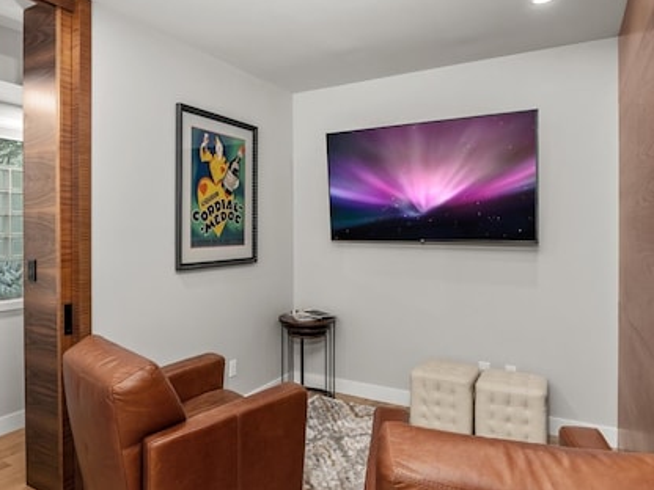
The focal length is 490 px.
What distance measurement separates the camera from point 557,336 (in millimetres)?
3415

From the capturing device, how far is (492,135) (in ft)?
11.1

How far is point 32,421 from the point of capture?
8.03 feet

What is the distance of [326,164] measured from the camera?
4106 millimetres

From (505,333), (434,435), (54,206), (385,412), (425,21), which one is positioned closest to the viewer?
(434,435)

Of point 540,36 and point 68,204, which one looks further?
point 540,36

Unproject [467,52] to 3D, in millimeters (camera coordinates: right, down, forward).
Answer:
(924, -1289, 3341)

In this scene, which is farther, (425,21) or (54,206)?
(425,21)

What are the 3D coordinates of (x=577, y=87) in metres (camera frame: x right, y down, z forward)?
(1.58, -1.01, 3.27)

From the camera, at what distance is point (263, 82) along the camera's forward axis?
12.6ft

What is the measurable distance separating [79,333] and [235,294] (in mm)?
1330

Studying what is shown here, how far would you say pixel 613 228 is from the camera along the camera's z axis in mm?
3221

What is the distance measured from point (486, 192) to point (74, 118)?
260cm

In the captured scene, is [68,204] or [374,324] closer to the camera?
[68,204]

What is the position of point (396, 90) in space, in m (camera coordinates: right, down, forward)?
(0.53, -1.20, 3.82)

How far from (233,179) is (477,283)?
189cm

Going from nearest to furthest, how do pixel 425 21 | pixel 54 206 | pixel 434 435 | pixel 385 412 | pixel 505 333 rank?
pixel 434 435, pixel 385 412, pixel 54 206, pixel 425 21, pixel 505 333

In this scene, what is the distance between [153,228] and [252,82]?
1511mm

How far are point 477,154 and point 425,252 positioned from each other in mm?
799

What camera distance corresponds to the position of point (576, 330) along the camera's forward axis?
3.37m

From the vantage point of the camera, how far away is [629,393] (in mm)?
2583

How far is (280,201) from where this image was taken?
4098 millimetres

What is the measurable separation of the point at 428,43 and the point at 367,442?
2.54 metres
